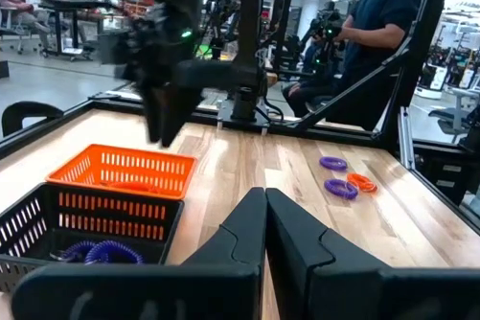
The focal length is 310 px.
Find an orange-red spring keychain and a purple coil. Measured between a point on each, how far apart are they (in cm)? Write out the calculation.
Orange-red spring keychain: pixel (360, 181), depth ≈ 57.0 cm
Purple coil: pixel (109, 248), depth ≈ 30.6 cm
Offset in the image plane ≈ 35.3 cm
Depth offset = 57.0 − 30.6 = 26.4 cm
Total distance = √(offset in the image plane² + depth offset²) = √(35.3² + 26.4²) = 44.1 cm
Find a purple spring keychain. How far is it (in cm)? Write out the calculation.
Position in the image: (339, 187)
Opposite edges: (326, 181), (356, 196)
Apparent size = √((356 − 326)² + (196 − 181)²) = 34 px
Actual size ≈ 5.6 cm
Distance = focal length × actual size ÷ apparent size = 310 × 5.6 ÷ 34 = 51.1 cm
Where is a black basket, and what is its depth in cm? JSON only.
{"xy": [64, 215], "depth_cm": 34.4}
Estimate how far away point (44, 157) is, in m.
0.496
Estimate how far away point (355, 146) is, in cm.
76.9
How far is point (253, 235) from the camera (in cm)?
7.0
